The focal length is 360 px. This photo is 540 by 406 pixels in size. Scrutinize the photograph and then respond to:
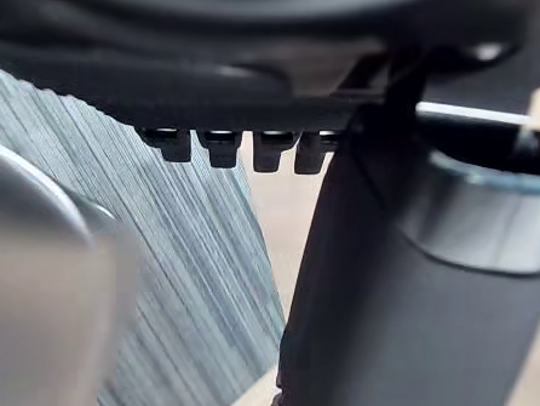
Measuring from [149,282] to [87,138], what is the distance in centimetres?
24.6

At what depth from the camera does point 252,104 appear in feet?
0.200

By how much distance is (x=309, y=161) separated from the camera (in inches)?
5.08

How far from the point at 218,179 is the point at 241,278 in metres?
0.185

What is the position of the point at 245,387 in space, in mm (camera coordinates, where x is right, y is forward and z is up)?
(-47, 658, -344)

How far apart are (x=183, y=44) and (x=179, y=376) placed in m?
0.648

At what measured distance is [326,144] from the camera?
0.115m

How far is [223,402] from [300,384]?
2.186 ft

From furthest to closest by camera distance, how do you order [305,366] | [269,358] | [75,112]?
[269,358], [75,112], [305,366]

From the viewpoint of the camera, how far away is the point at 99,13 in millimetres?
45

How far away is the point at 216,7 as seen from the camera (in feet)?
0.144

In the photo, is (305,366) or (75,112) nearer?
(305,366)

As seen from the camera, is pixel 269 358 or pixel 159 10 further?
pixel 269 358

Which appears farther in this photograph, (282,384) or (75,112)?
(75,112)

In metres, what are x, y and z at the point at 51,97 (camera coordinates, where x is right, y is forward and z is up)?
(-0.319, 0.509, 0.153)

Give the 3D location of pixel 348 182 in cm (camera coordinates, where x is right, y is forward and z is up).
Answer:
(1.2, 5.5, 0.3)

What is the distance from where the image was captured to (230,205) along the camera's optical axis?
0.650 m

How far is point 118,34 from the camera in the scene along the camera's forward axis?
4.8 centimetres

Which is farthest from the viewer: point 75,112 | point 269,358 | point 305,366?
point 269,358

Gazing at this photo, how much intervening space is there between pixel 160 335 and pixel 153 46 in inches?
23.90

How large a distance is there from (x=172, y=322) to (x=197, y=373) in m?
0.106

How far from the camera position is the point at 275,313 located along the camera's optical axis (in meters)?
0.694

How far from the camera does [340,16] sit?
1.73 inches
